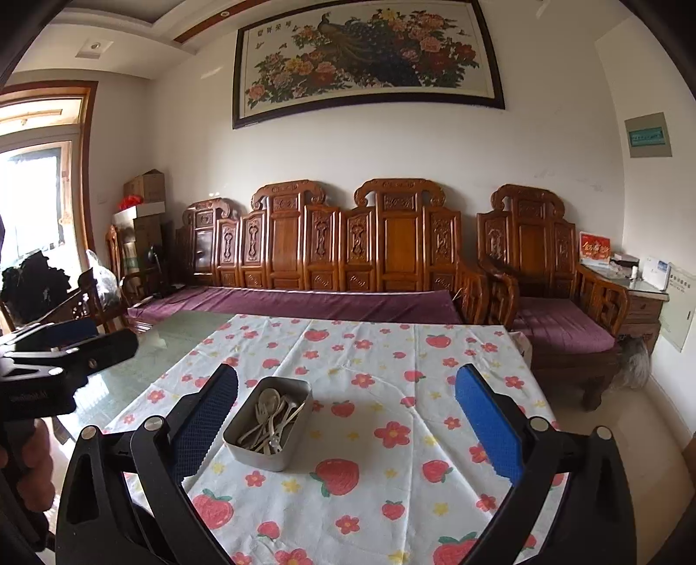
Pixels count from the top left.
Given the tin located at (243, 451) and the utensils located at (271, 419), return the one closer to the camera.
[A] the tin
[B] the utensils
A
Need depth of the spot at (456, 433) from the camera.
[A] 2.8 feet
[B] 1.4 feet
B
Estimate the camera's range to the spot at (461, 275).
[A] 0.9 feet
[B] 2.0 feet
[C] 4.4 feet
[D] 0.4 feet
C
i need the depth for the spot at (290, 158)
[A] 5.1 feet
[B] 2.6 feet
A
What's the distance from my viewpoint to the spot at (155, 202)?
[A] 4.1 feet
[B] 5.8 feet
[C] 8.2 feet
B
please estimate depth for the spot at (246, 89)
[A] 4.6 feet
[B] 16.2 feet
[C] 2.5 feet
[D] 8.7 feet
A
